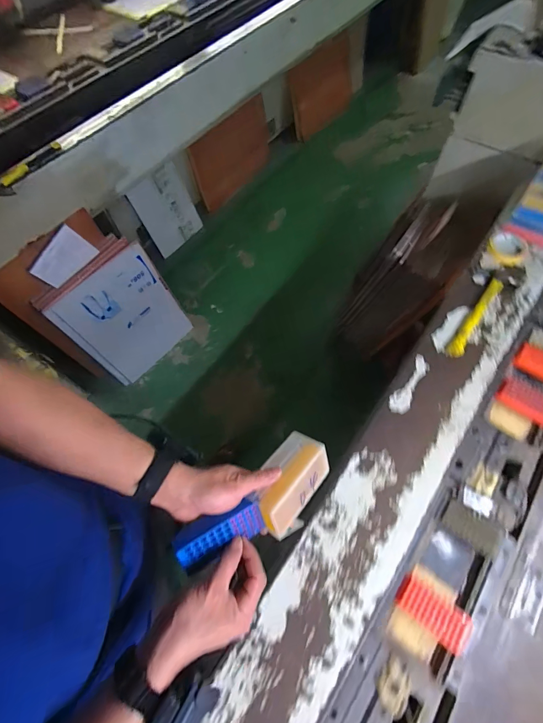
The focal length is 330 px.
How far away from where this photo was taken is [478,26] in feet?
3.566

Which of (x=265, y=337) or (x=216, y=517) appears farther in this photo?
(x=265, y=337)

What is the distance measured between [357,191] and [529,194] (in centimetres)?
149.6

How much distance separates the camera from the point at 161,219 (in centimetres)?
196.4

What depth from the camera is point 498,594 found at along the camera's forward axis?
580 mm

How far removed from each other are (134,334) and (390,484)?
4.423ft

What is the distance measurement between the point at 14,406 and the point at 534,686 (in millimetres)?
858

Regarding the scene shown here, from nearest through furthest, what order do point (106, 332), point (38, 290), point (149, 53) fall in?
1. point (38, 290)
2. point (106, 332)
3. point (149, 53)

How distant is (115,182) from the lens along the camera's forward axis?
124.4 cm

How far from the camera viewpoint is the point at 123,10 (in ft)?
6.232

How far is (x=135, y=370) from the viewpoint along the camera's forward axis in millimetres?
1656

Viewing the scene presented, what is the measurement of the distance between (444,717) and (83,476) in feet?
2.209

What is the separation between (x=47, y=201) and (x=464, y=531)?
156.1cm

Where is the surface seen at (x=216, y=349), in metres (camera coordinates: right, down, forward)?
(-0.293, -0.063, 1.736)

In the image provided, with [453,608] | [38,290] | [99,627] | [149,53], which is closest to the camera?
[99,627]

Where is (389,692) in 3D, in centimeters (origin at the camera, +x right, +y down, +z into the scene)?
(18.8, 52.7, 52.2)

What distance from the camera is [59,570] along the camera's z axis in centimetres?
34.0

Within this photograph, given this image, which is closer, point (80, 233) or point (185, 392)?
point (80, 233)

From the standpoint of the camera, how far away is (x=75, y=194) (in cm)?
121.1

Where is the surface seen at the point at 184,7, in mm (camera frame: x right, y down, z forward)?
(-461, -1868, 1730)

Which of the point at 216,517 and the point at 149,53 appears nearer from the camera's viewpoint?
the point at 216,517

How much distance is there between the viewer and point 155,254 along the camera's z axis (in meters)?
2.029

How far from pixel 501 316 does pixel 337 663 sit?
0.761 m
